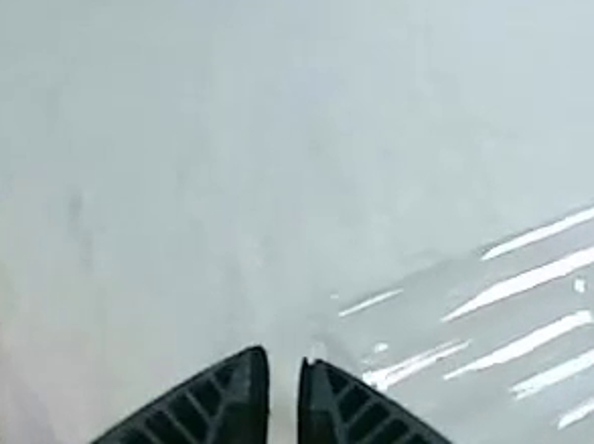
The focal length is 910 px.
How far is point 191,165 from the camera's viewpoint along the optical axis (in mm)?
280

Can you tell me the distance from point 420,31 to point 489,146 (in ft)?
0.196

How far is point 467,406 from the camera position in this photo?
8.91 inches

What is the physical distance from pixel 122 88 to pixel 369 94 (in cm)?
8.1

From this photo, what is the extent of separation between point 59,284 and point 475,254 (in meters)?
0.116

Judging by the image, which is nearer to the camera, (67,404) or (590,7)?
(67,404)

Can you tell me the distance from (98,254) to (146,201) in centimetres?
2.3

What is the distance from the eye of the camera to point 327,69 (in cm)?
31.0

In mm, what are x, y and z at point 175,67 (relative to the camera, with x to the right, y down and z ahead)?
(-41, -51, 310)

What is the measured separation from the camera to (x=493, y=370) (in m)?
0.234

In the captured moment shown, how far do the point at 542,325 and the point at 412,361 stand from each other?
0.038m

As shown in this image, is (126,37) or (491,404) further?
(126,37)

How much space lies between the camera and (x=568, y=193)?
0.899 ft

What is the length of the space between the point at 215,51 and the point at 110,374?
13.0cm

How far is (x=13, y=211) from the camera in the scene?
26.6cm

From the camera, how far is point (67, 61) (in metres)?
0.310

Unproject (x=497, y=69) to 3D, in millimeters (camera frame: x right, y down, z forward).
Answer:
(68, -52, 311)

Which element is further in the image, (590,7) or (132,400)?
(590,7)

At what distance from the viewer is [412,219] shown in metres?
0.267

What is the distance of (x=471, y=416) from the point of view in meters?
0.224

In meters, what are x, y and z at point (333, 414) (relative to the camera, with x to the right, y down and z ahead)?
(0.005, 0.026, 0.121)
